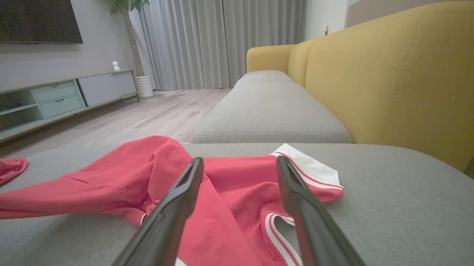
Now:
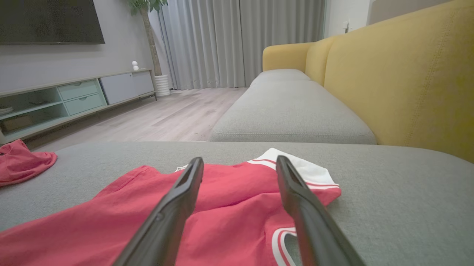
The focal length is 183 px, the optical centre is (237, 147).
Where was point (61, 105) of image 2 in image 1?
[36, 107]
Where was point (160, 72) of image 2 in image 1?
[142, 73]
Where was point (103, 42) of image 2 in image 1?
[81, 41]
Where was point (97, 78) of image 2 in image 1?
[75, 79]
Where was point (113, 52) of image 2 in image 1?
[92, 52]
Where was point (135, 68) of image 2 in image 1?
[116, 68]
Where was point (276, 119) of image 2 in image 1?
[257, 120]
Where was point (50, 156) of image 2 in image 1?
[20, 163]
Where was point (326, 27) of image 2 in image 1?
[307, 30]
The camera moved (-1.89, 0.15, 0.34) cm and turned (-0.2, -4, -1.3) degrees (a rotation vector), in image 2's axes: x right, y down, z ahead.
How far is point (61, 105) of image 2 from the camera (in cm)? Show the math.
Match in image 1: (36, 107)
Lens distortion: too large to triangulate
Depth ~ 173.7 cm
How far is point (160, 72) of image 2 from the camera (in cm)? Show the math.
Match in image 1: (142, 73)
Lens distortion: small
Corrected for the turn = (142, 73) rotated by (0.2, 4, 1.3) degrees = (159, 73)
Shift in x = 159 - 160 = -1 px, too small to triangulate
Depth ~ 337.8 cm
